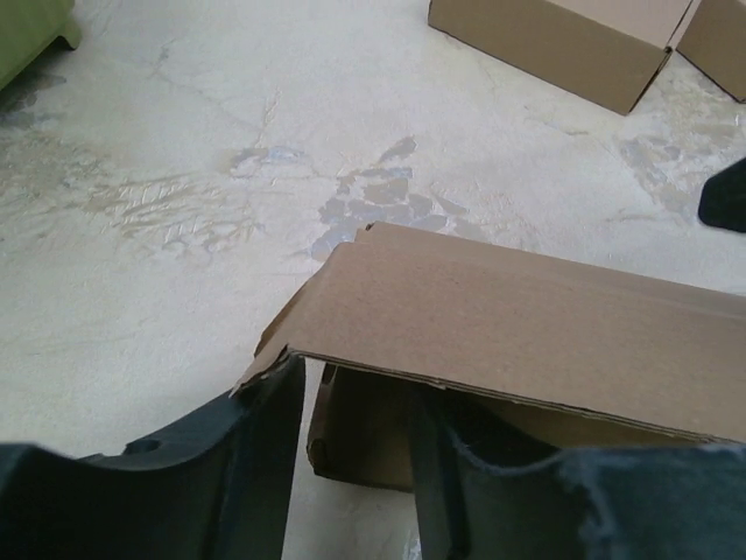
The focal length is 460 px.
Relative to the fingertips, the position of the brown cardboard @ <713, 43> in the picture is higher.
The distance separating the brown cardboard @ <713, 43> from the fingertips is 42 cm.
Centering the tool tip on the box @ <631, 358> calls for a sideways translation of 7 cm right.
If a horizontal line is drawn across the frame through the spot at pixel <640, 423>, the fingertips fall above it.
